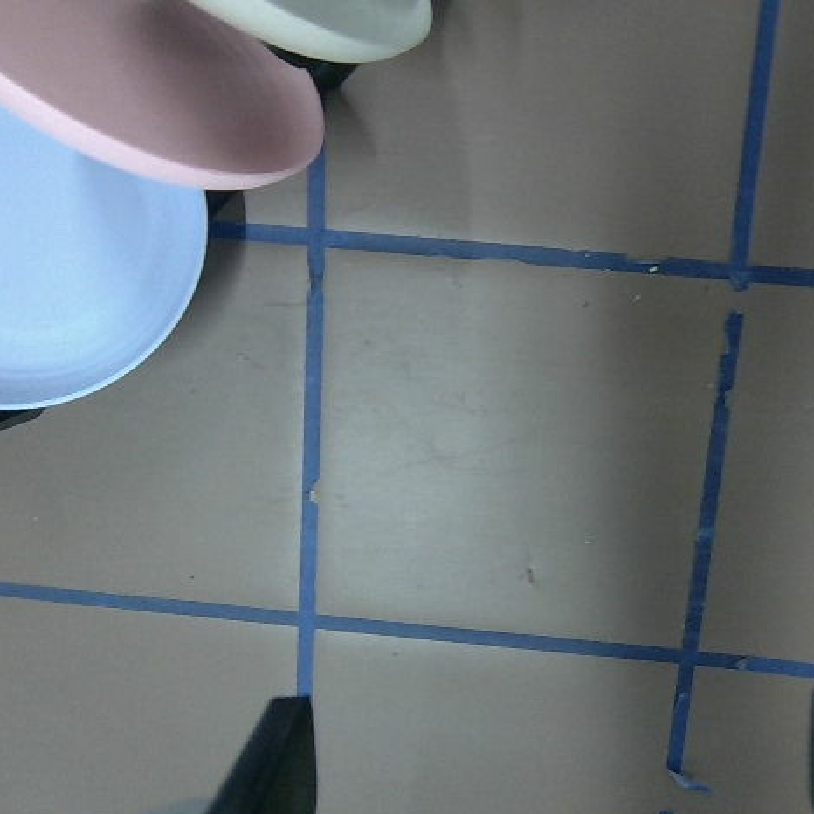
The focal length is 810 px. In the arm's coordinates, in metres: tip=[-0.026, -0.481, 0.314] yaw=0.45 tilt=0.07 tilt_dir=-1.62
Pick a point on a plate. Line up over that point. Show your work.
Plate: at (147, 86)
Going straight down, the gripper lands at: (535, 422)
Offset right in the image ≈ -0.157 m
Offset up in the image ≈ 0.166 m
Image right, in the arm's axes = (cos(yaw), sin(yaw)) = (cos(0.45), sin(0.45)) = (0.900, 0.435)
Image up, in the arm's axes = (-sin(yaw), cos(yaw)) = (-0.435, 0.900)
Move = offset right × image right + offset up × image up = -0.157 × (0.900, 0.435) + 0.166 × (-0.435, 0.900) = (-0.214, 0.081) m
Goal = tip + move = (-0.026, -0.481) + (-0.214, 0.081) = (-0.240, -0.400) m
Length of the move = √((-0.214)² + 0.081²) = 0.229 m
Lined up before the move (within 0.02 m)? 0.229 ≥ 0.02, so no
